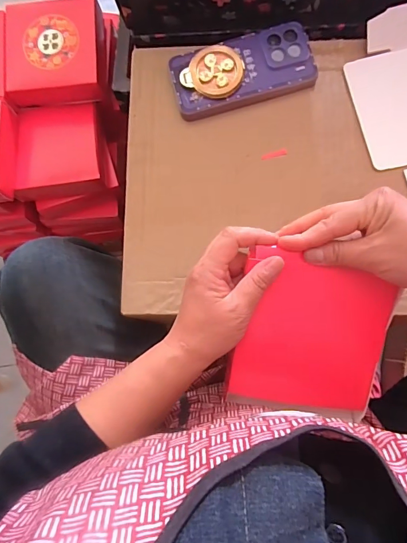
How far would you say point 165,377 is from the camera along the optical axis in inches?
11.48

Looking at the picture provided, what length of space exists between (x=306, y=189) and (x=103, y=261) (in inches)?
9.19

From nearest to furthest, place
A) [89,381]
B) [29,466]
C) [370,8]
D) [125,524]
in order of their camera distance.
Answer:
[125,524]
[29,466]
[89,381]
[370,8]

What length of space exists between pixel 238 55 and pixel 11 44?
0.348 metres

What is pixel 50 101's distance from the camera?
562 millimetres

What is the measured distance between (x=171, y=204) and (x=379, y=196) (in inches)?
8.14

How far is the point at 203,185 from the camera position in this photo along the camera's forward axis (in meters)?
0.403

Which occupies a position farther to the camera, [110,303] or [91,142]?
[91,142]

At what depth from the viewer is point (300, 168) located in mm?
391

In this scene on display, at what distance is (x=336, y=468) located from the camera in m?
0.189

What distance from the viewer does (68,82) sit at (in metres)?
0.525

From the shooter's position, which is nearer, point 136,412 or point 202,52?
point 136,412

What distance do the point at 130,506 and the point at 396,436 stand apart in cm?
14.5

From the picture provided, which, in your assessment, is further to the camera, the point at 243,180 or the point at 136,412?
the point at 243,180

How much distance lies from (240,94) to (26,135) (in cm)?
34.8

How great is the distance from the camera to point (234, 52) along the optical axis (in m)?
0.401

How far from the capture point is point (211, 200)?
1.307 ft

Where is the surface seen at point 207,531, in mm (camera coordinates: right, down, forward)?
(2, 103, 146)

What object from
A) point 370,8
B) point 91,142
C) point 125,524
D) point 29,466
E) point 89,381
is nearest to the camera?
point 125,524

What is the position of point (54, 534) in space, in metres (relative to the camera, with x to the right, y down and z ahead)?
(-0.063, 0.112, 0.157)

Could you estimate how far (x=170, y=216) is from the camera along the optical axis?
15.59 inches

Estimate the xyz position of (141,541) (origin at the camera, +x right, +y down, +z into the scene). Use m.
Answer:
(-0.025, 0.110, 0.150)

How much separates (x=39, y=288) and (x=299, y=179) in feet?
0.930
